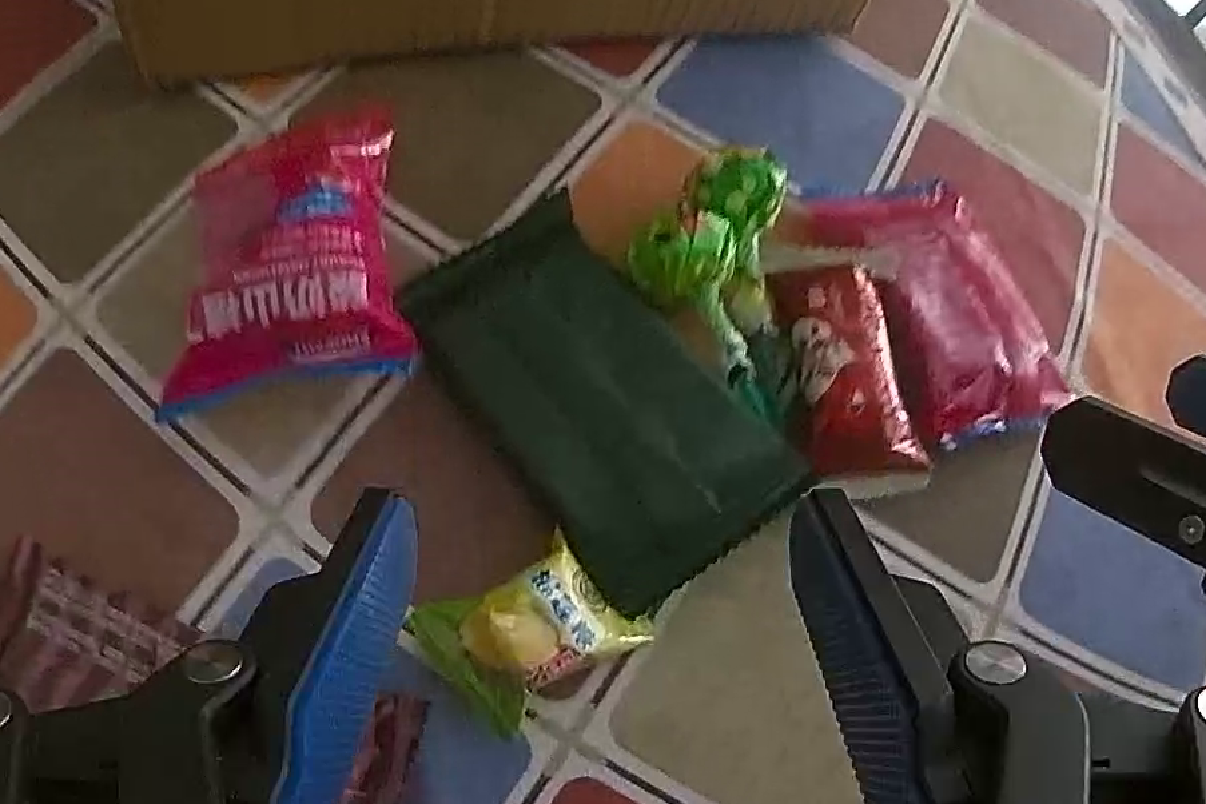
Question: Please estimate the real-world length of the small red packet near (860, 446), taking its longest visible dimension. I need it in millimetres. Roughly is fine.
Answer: 55

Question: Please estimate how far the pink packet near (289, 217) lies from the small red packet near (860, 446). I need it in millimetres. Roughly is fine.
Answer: 131

